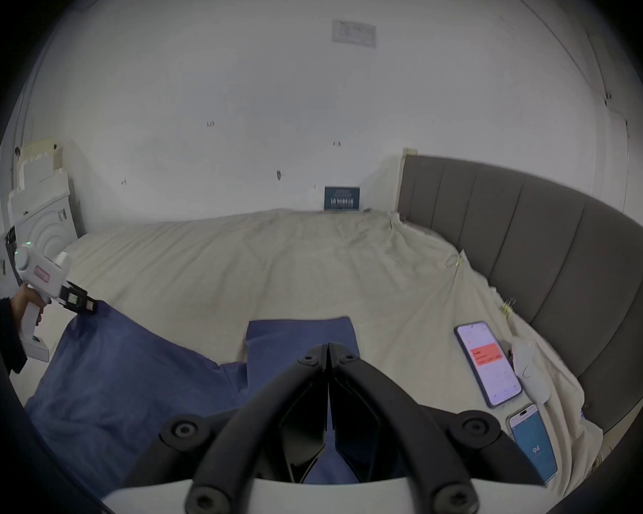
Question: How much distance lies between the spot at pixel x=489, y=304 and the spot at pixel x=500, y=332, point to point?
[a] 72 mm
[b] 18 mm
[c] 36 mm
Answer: a

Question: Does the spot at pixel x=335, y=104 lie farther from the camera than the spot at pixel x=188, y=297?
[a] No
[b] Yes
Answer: b

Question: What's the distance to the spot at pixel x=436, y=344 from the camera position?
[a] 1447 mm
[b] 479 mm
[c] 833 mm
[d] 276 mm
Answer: d

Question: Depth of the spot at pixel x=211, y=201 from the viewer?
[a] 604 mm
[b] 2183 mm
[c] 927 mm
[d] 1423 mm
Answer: c

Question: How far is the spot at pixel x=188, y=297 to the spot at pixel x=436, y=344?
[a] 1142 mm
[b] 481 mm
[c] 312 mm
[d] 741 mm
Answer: b

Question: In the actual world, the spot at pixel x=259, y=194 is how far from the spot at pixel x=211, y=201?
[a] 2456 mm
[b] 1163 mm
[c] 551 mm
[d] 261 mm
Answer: d

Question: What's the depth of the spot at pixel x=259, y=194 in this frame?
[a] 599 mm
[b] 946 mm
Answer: b

